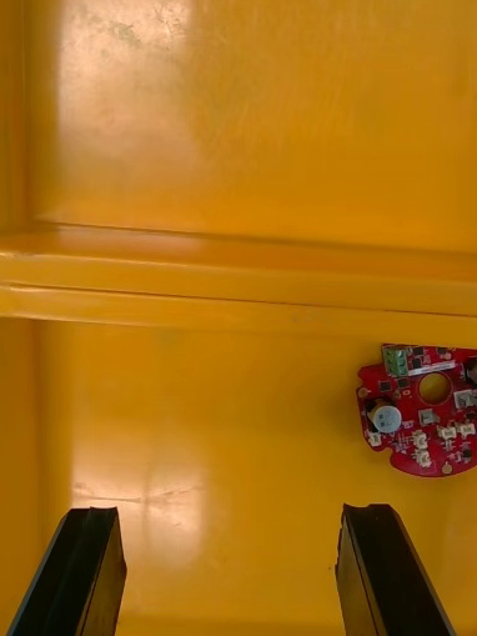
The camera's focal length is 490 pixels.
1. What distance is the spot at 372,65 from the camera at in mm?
Approx. 248 mm
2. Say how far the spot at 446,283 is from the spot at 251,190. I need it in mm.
Approx. 112 mm
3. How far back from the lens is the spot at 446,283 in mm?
Approx. 216 mm
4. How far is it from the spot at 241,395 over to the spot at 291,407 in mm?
Approx. 32 mm
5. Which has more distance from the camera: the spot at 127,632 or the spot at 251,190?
The spot at 127,632
